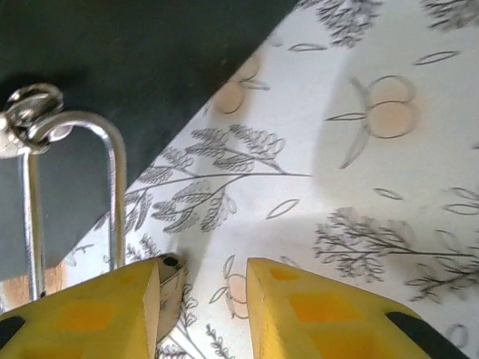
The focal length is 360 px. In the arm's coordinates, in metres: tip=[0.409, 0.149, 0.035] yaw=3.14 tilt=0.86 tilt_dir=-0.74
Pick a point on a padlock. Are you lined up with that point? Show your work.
Padlock: at (120, 196)
Going straight down, the gripper lands at: (245, 261)
Gap right in the picture: about -0.018 m
Gap up in the picture: about 0.022 m
Picture right, in the arm's axes = (cos(yaw), sin(yaw)) = (cos(3.14), sin(3.14)) = (-1.000, 0.002)
Picture up, in the arm's axes = (-sin(yaw), cos(yaw)) = (-0.002, -1.000)
Move = gap right * picture right + gap up * picture up = -0.018 * (-1.000, 0.002) + 0.022 * (-0.002, -1.000) = (0.018, -0.022) m
Goal = tip + move = (0.409, 0.149) + (0.018, -0.022) = (0.427, 0.127) m
Distance to move = sqrt(0.018^2 + (-0.022)^2) = 0.028 m
Lined up (within 0.02 m)? 0.028 >= 0.02, so no
